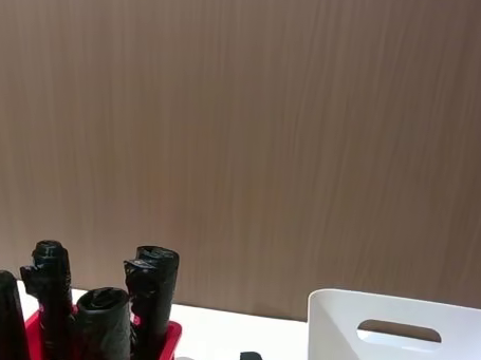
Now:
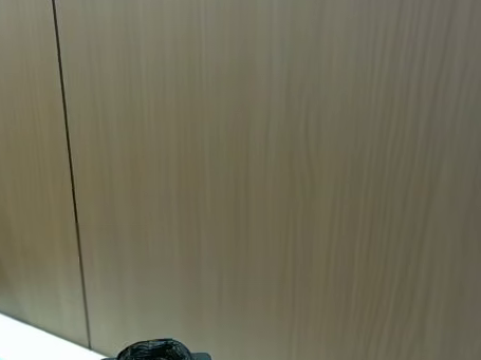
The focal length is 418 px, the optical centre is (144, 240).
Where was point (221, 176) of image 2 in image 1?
[90, 107]
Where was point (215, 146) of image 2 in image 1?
[84, 82]
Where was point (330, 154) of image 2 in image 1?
[168, 87]
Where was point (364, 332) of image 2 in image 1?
[197, 214]
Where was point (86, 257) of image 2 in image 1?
out of view
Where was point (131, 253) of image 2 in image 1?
[17, 179]
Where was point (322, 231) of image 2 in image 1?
[166, 144]
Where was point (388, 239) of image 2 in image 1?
[207, 146]
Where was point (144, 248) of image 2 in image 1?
[28, 173]
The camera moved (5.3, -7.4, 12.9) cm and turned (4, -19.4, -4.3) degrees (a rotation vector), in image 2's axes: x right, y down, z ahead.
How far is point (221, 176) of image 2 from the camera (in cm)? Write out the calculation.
In image 1: (90, 107)
Lens distortion: small
Corrected for the turn = (90, 107) rotated by (-4, 19.4, 4.3) degrees = (242, 138)
Disparity in y = 138 - 176 = -38 px
Pixels from centre = 138 - 240 = -102 px
Depth = (focal length * move down - pixels from centre * move ahead) / disparity = (418 * (-7.4) - (-102) * 12.9) / (-38) = (-3093.2 - (-1315.8)) / (-38) = -1777.4 / (-38) = 46.8 cm
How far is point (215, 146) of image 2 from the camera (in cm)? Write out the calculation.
In image 1: (84, 82)
Lens distortion: small
Corrected for the turn = (84, 82) rotated by (-4, 19.4, 4.3) degrees = (238, 114)
Disparity in y = 114 - 146 = -32 px
Pixels from centre = 114 - 240 = -126 px
Depth = (focal length * move down - pixels from centre * move ahead) / disparity = (418 * (-7.4) - (-126) * 12.9) / (-32) = (-3093.2 - (-1625.4)) / (-32) = -1467.8 / (-32) = 45.9 cm
